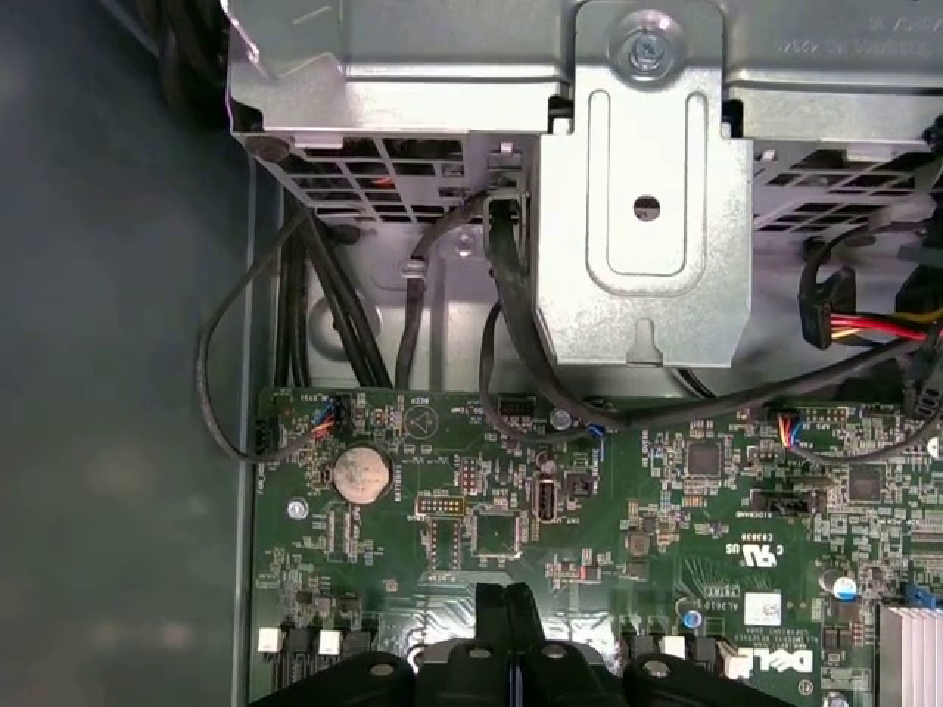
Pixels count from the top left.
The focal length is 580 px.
<question>how far away is the green board at (663,516) from the coin battery at (361,472)</question>
<answer>109 millimeters</answer>
<question>Is the coin battery small enough across to fit a 50 millimeters opening? Write 1 for yes and 0 for no.</question>
<answer>1</answer>
<question>Give me the range from the camera to the green board.</question>
<answer>209 millimeters</answer>
